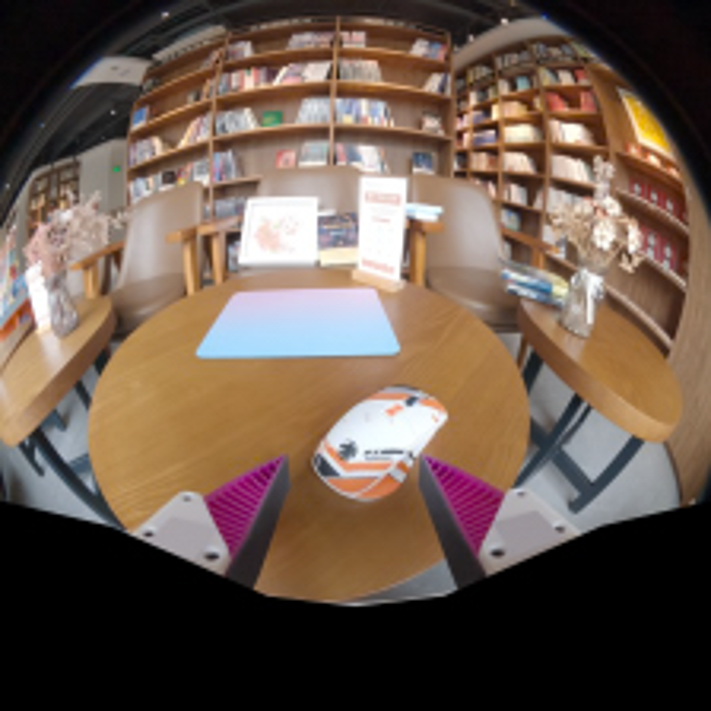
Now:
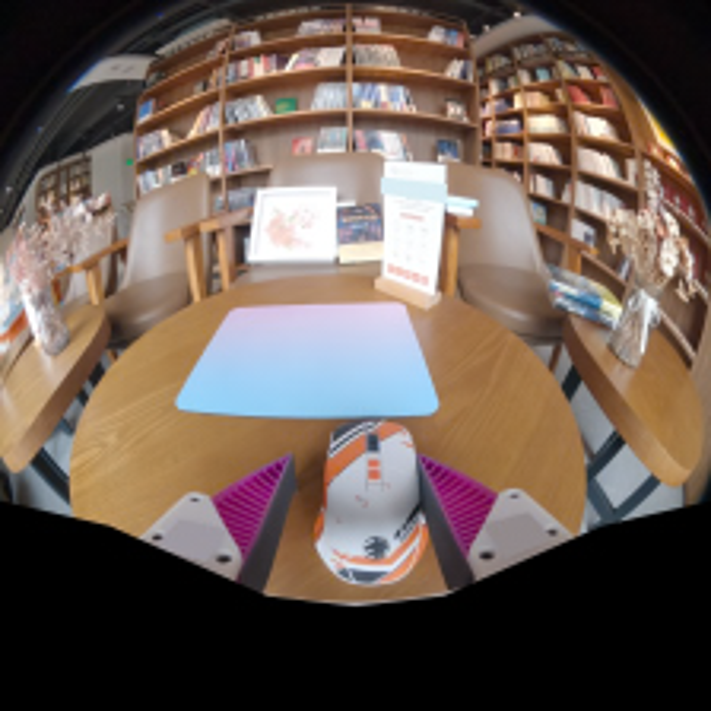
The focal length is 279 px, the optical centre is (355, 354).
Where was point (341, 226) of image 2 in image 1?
[321, 233]
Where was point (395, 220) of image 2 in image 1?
[368, 223]
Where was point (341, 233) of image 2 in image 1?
[321, 239]
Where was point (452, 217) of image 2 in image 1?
[418, 222]
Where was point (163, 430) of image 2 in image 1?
[185, 372]
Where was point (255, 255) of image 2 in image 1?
[245, 258]
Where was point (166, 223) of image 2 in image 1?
[161, 228]
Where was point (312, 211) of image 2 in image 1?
[296, 219]
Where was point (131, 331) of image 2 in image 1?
[132, 322]
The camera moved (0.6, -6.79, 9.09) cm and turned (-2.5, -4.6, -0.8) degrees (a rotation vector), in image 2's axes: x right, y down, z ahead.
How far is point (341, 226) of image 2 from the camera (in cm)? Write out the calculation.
Match in image 1: (321, 233)
Lens distortion: too large to triangulate
Estimated depth ~ 85.4 cm
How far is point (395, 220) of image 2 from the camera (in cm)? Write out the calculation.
Match in image 1: (368, 223)
Lens distortion: too large to triangulate
Estimated depth ~ 38.3 cm
